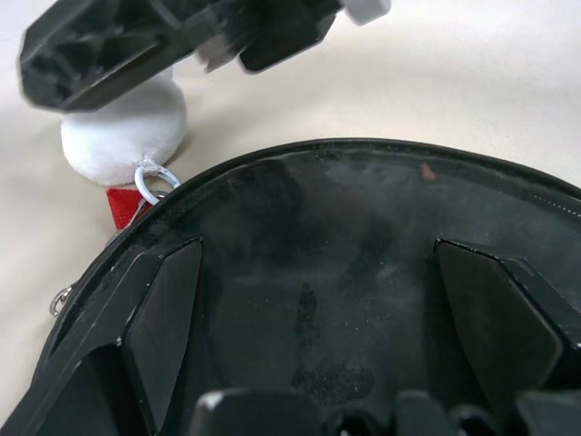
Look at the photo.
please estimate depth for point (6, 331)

4.2 in

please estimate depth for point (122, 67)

3.7 in

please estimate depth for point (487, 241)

4.3 in

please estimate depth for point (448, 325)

3.7 in

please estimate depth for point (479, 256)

3.2 in

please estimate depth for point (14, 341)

4.1 in

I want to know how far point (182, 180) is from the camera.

5.6 in

